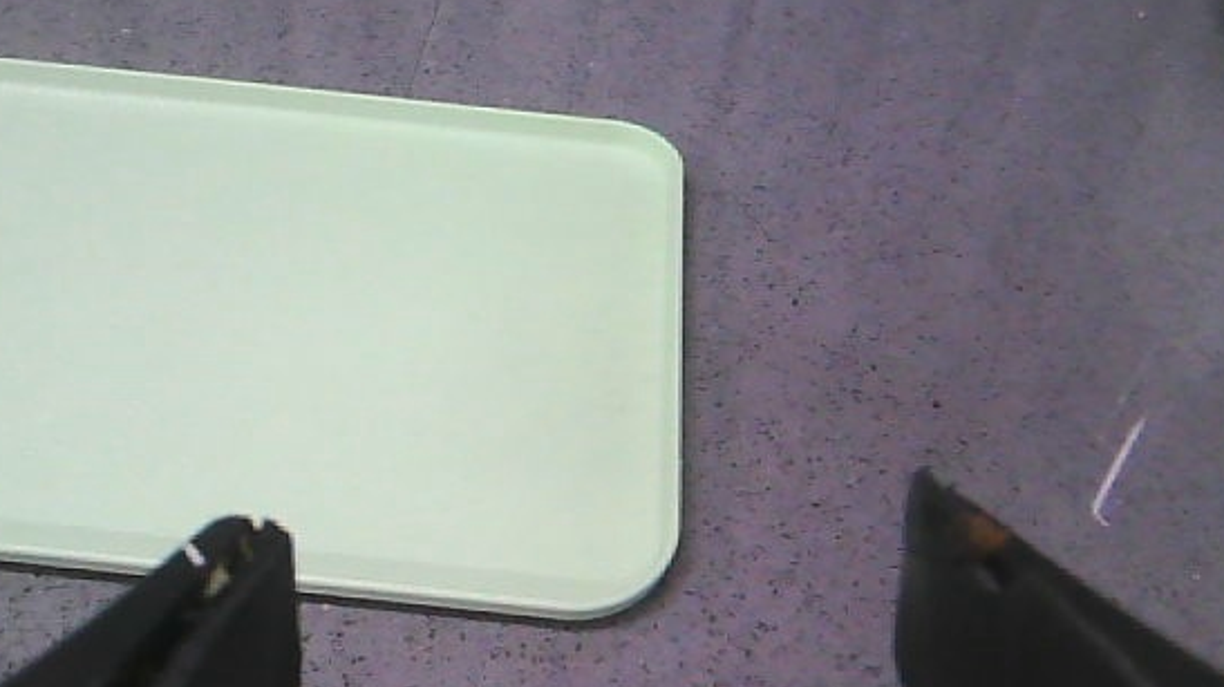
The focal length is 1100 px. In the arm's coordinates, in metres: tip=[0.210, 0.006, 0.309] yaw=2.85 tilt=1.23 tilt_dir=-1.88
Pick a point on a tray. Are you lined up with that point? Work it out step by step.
Tray: pixel (164, 300)
Going straight down, the gripper lands: below the image
Error right in the image ≈ -0.155 m
Error up in the image ≈ 0.253 m
Image right, in the arm's axes = (cos(yaw), sin(yaw)) = (cos(2.85), sin(2.85)) = (-0.958, 0.287)
Image up, in the arm's axes = (-sin(yaw), cos(yaw)) = (-0.287, -0.958)
Move = error right * image right + error up * image up = -0.155 * (-0.958, 0.287) + 0.253 * (-0.287, -0.958) = (0.076, -0.287) m
New position = tip + move = (0.210, 0.006) + (0.076, -0.287) = (0.286, -0.281) m
Length of the move = sqrt(0.076^2 + (-0.287)^2) = 0.297 m
Lined up (within 0.02 m)? 0.297 >= 0.02, so no
